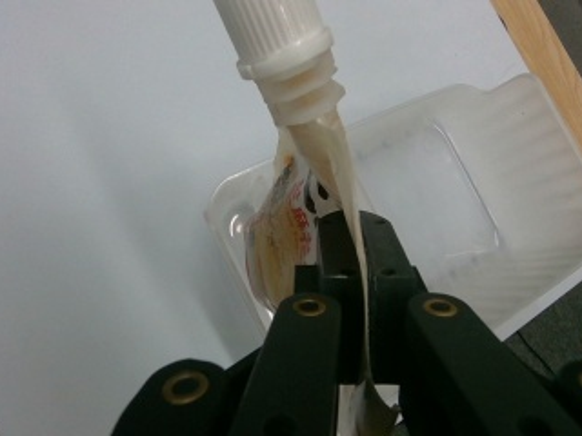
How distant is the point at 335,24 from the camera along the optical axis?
0.332 meters

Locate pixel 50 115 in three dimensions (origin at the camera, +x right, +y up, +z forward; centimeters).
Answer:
(-15.8, 6.8, 26.9)

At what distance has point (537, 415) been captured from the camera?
1.86 inches

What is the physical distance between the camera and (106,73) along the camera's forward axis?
0.927ft

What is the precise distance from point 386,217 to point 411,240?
2.8cm

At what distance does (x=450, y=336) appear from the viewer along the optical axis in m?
0.063

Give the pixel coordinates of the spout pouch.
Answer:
[295, 218]

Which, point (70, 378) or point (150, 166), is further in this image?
point (150, 166)

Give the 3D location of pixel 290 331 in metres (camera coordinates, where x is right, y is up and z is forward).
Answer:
(0.000, -0.019, 0.066)

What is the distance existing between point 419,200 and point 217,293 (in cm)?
17.3

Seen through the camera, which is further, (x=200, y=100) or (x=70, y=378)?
(x=200, y=100)

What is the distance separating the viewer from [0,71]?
10.57 inches

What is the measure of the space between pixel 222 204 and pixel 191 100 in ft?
0.266

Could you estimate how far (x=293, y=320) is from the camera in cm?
6.8

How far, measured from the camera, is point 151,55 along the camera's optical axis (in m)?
0.292

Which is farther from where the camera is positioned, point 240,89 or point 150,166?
point 240,89

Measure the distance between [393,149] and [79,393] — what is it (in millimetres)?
275

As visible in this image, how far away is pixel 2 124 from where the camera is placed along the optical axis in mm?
262
